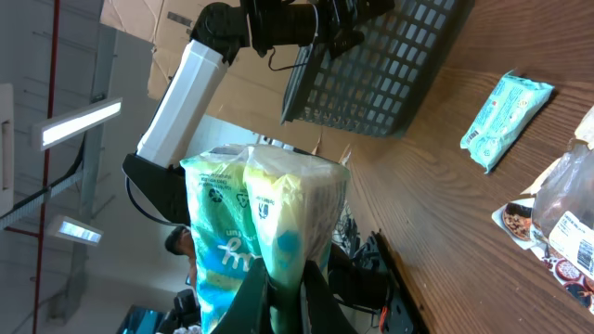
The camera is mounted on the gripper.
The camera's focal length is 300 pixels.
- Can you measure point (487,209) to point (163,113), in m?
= 0.464
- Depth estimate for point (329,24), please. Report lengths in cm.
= 45.5
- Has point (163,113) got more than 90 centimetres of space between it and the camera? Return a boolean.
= False
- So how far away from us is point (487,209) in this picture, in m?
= 0.398
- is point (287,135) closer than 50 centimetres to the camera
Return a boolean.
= False
